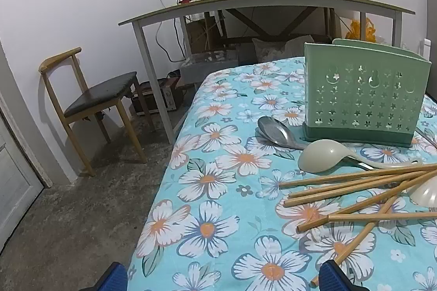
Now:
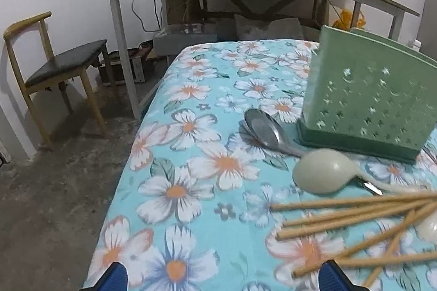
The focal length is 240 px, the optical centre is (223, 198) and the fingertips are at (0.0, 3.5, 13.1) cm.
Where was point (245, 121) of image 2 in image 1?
[259, 127]
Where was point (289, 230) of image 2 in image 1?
[293, 199]
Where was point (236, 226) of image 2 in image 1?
[253, 200]
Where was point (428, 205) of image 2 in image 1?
[420, 176]
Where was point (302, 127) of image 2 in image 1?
[306, 127]
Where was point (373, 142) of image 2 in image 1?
[366, 131]
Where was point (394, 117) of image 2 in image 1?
[380, 107]
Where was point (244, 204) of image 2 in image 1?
[259, 185]
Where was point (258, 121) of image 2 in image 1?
[269, 126]
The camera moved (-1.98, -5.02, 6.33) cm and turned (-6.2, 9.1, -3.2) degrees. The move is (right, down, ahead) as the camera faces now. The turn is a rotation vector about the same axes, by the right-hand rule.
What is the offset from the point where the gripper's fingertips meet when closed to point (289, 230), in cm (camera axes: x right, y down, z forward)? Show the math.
In image 1: (293, 199)
Lens distortion: small
Corrected for the turn = (293, 199) rotated by (6.2, -9.1, 3.2) degrees = (254, 176)
Disparity in y = 176 - 230 = -54 px
Pixels from centre = 176 - 198 = -22 px
Depth = (focal length * move down - pixels from centre * move ahead) / disparity = (240 * (-5.02) - (-22) * 6.33) / (-54) = (-1204.8 - (-139.26)) / (-54) = -1065.54 / (-54) = 19.7 cm
Right of the camera = (x - centre x) * depth / focal length = (289 - 223) * 19.7 / 240 = 5.4 cm
Down from the camera = (y - centre y) * depth / focal length = (230 - 198) * 19.7 / 240 = 2.6 cm
From the fingertips = (right, down, depth) - fingertips = (5.4, 2.6, 19.7) - (0.0, 3.5, 13.1) = (5.4, -0.9, 6.6) cm
Is that point where the fingertips would close? no
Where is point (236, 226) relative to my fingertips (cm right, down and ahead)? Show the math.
In image 1: (253, 200)
Lens distortion: small
Corrected for the turn = (253, 200) rotated by (6.2, -9.1, 3.2) degrees = (215, 175)
Disparity in y = 175 - 226 = -51 px
Pixels from centre = 175 - 198 = -23 px
Depth = (focal length * move down - pixels from centre * move ahead) / disparity = (240 * (-5.02) - (-23) * 6.33) / (-51) = (-1204.8 - (-145.59)) / (-51) = -1059.21 / (-51) = 20.8 cm
Right of the camera = (x - centre x) * depth / focal length = (236 - 223) * 20.8 / 240 = 1.1 cm
Down from the camera = (y - centre y) * depth / focal length = (226 - 198) * 20.8 / 240 = 2.4 cm
From the fingertips = (right, down, depth) - fingertips = (1.1, 2.4, 20.8) - (0.0, 3.5, 13.1) = (1.1, -1.1, 7.7) cm
Is that point where the fingertips would close? no
